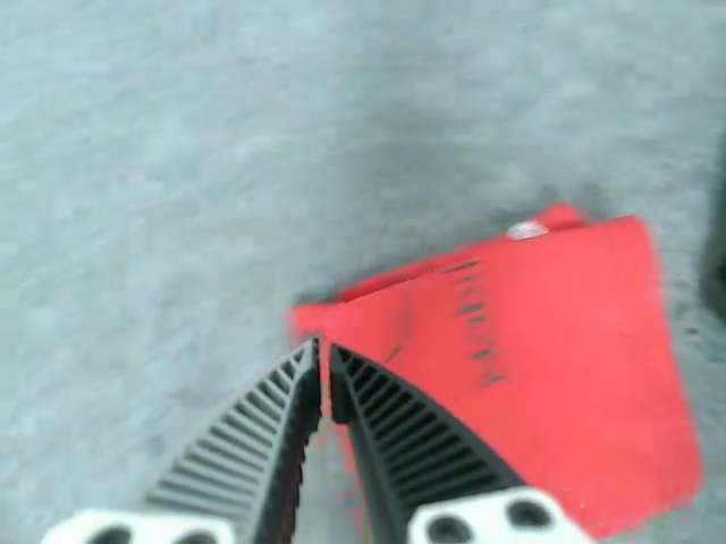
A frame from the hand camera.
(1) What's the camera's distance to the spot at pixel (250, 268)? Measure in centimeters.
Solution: 27.1 centimeters
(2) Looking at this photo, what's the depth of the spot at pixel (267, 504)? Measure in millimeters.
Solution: 81 millimeters
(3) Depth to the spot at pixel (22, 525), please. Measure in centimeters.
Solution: 25.6 centimeters
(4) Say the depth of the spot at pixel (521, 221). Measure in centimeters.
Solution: 27.8 centimeters
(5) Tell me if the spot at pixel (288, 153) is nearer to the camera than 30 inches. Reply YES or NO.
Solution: YES
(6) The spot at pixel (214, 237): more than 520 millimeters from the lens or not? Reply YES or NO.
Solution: NO
